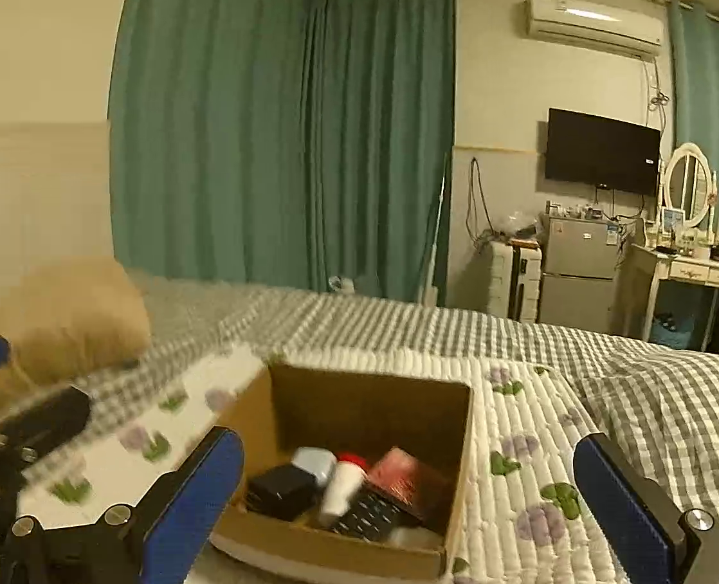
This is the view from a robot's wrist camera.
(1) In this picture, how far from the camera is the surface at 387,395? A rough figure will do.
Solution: Around 39 cm.
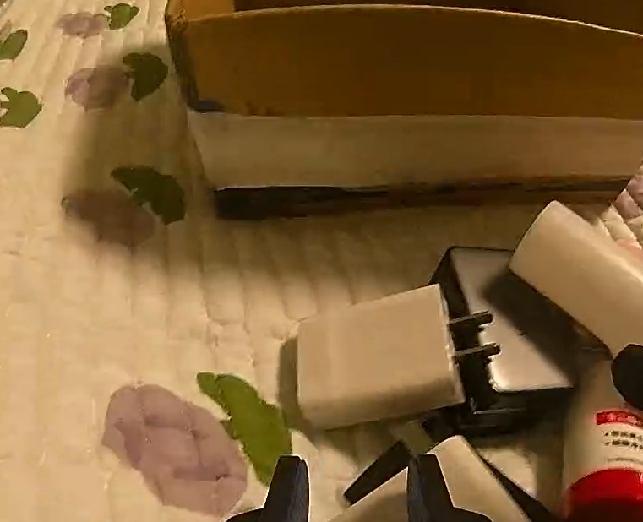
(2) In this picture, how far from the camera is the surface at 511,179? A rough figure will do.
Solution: Around 23 cm.
